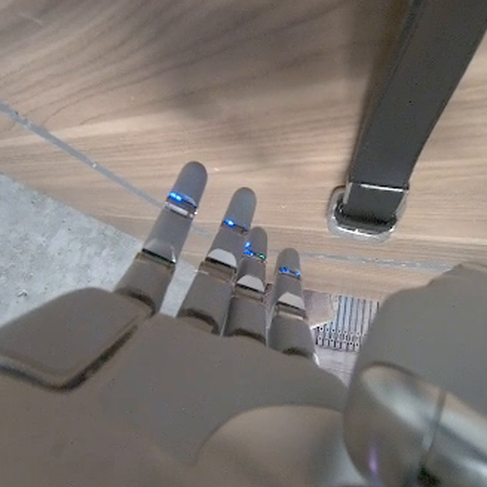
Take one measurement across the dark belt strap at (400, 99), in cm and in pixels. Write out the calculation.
Physical size ≈ 3.3 cm
Edges: (374, 87), (439, 118)
Apparent size = sqrt((439 - 374)^2 + (118 - 87)^2) = 72 px
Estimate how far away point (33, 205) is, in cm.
48.0
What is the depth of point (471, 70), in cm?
12.4
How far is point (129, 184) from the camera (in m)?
0.351
